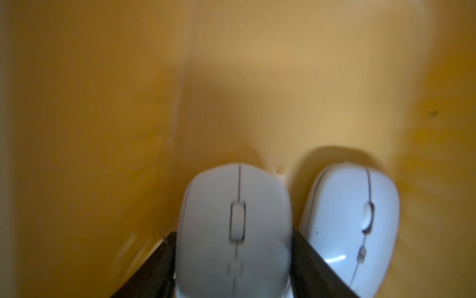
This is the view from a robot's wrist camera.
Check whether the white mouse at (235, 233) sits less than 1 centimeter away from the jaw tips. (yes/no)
No.
